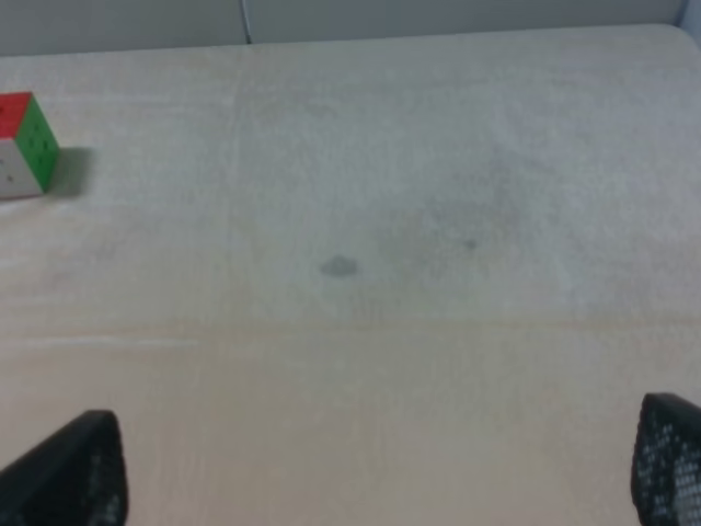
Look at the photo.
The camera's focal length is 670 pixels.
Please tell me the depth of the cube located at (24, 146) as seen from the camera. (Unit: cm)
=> 50.3 centimeters
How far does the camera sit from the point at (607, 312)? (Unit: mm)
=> 444 millimeters
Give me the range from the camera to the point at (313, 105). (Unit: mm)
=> 604 millimeters
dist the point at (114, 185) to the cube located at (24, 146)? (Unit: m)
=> 0.069 meters
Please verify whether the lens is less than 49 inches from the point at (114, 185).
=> yes
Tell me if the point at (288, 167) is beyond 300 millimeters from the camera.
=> yes
